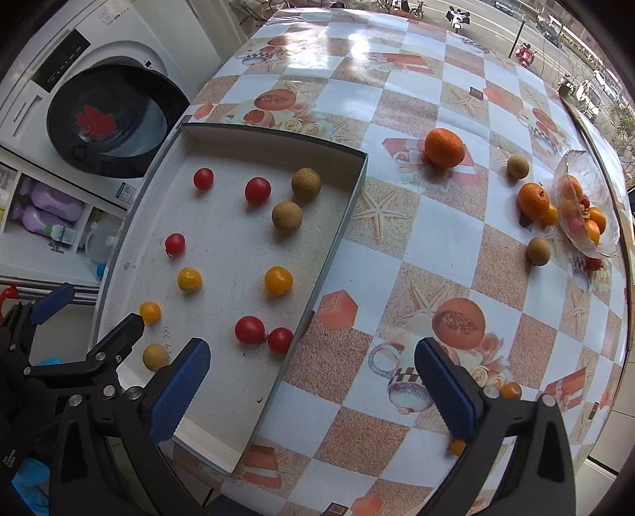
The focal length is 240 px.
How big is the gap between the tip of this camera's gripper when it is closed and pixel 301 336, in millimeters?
63

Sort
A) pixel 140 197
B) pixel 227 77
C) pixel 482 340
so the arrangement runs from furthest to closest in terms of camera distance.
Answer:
1. pixel 227 77
2. pixel 140 197
3. pixel 482 340

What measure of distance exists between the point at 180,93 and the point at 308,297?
536mm

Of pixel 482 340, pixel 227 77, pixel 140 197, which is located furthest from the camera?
pixel 227 77

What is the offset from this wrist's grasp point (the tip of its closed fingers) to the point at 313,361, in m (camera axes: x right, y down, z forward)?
(0.001, 0.035, 0.057)

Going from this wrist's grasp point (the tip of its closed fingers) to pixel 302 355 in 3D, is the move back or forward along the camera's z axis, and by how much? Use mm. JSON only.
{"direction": "forward", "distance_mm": 59}

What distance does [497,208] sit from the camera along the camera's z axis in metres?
0.177

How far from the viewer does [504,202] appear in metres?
0.176

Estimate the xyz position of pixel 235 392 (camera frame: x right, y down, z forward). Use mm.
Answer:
(-66, 106, 187)

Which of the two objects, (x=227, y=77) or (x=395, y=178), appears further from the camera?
(x=227, y=77)

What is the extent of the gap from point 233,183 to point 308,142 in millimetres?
83

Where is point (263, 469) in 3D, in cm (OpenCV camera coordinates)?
(-4.6, 19.0, 17.3)

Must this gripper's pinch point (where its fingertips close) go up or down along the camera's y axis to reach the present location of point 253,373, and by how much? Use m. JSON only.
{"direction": "down", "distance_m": 0.049}

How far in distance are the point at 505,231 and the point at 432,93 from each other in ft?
0.589

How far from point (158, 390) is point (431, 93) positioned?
1.133 ft

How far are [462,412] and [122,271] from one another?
30.4 centimetres

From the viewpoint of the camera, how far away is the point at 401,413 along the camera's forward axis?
167 mm

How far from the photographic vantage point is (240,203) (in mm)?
212

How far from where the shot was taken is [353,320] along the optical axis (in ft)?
0.608

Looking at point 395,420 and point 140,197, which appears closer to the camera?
point 395,420

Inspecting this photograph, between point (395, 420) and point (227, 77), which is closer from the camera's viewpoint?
point (395, 420)

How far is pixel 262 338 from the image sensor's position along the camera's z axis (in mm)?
181

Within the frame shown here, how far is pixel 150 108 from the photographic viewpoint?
0.606 metres

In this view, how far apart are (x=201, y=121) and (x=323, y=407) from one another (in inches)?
13.66

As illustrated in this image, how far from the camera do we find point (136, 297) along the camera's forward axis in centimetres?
21.8

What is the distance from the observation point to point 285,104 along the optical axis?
22.9cm

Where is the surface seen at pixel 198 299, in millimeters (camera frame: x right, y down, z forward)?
(-102, 26, 203)
